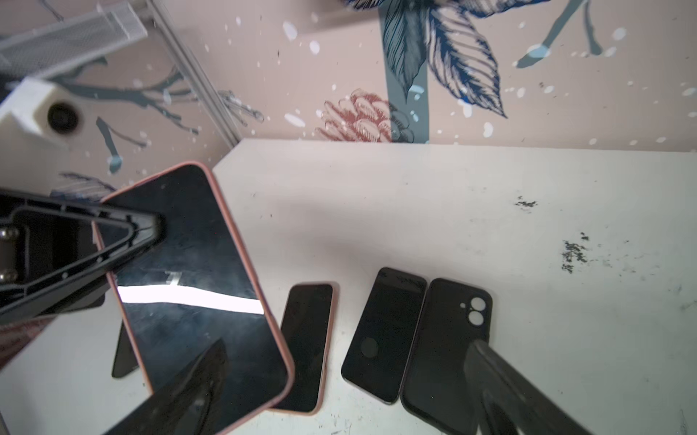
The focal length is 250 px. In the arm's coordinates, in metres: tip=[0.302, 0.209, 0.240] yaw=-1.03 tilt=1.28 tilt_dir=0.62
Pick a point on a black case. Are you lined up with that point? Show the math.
Black case: at (449, 339)
Where the gripper would land, going straight down: (404, 432)
Offset right in the image ≈ 0.066 m
Offset up in the image ≈ 0.076 m
Image right, in the arm's axes = (cos(yaw), sin(yaw)) = (cos(-1.03), sin(-1.03)) = (0.515, -0.857)
Image up, in the arm's axes = (-sin(yaw), cos(yaw)) = (0.857, 0.515)
Move = offset right * image right + offset up * image up = 0.066 * (0.515, -0.857) + 0.076 * (0.857, 0.515) = (0.099, -0.017) m
Goal = tip + move = (0.302, 0.209) + (0.099, -0.017) = (0.401, 0.192) m
Length of the move = sqrt(0.099^2 + (-0.017)^2) = 0.100 m
Lined up (within 0.02 m)? 0.100 >= 0.02, so no
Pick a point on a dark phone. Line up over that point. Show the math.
Dark phone: at (384, 331)
Where the gripper would land, going straight down: (404, 432)
Offset right in the image ≈ -0.008 m
Offset up in the image ≈ 0.091 m
Image right, in the arm's axes = (cos(yaw), sin(yaw)) = (cos(-1.03), sin(-1.03)) = (0.515, -0.857)
Image up, in the arm's axes = (-sin(yaw), cos(yaw)) = (0.857, 0.515)
Move = offset right * image right + offset up * image up = -0.008 * (0.515, -0.857) + 0.091 * (0.857, 0.515) = (0.074, 0.054) m
Goal = tip + move = (0.302, 0.209) + (0.074, 0.054) = (0.376, 0.263) m
Length of the move = sqrt(0.074^2 + 0.054^2) = 0.092 m
Lined up to begin with (within 0.02 m)? 0.092 >= 0.02, so no
